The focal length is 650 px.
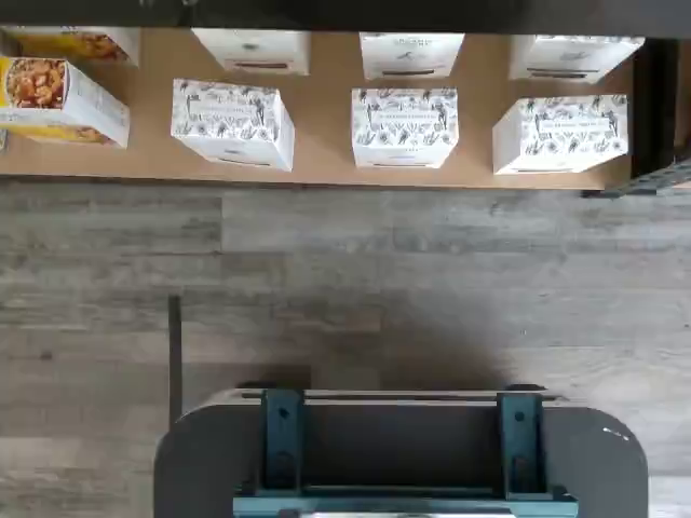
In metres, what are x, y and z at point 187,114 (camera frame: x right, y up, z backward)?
(-0.191, 0.178, -0.746)

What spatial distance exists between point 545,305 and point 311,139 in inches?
16.86

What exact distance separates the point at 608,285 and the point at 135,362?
0.730 meters

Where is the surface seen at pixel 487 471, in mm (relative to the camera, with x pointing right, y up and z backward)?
(136, -205, -670)

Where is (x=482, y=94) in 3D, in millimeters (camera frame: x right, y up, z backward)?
(179, 248, -917)

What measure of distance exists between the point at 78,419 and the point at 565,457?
0.735 meters

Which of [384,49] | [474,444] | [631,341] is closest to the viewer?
[474,444]

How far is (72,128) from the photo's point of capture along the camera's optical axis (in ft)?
2.688

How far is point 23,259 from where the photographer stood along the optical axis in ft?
3.327

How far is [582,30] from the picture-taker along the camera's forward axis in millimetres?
335

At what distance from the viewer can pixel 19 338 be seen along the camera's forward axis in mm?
1016

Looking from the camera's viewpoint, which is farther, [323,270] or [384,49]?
[323,270]

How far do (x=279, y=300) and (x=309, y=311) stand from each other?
0.050m

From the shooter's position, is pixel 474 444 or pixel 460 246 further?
pixel 460 246

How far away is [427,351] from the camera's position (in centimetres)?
99.4

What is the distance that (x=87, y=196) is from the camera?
1.009 m

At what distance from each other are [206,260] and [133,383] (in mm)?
222

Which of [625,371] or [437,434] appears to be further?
[625,371]

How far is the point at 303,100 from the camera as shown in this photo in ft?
3.044

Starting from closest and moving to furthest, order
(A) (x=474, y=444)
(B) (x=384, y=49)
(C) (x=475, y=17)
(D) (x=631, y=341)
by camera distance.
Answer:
1. (C) (x=475, y=17)
2. (A) (x=474, y=444)
3. (B) (x=384, y=49)
4. (D) (x=631, y=341)

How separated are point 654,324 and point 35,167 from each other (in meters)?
0.938

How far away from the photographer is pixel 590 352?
0.985m

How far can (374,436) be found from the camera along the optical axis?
674 millimetres
